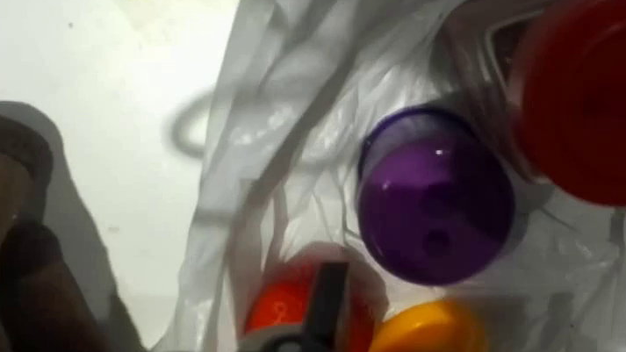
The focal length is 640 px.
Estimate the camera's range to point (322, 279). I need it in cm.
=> 14.4 cm
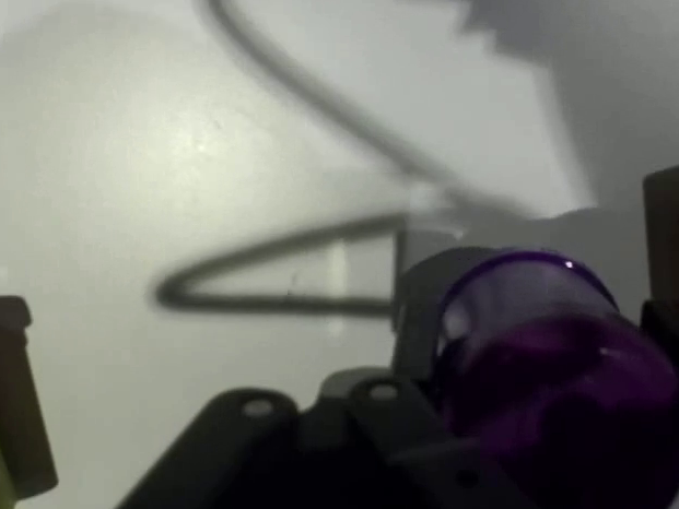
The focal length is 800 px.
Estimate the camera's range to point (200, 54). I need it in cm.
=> 20.6 cm
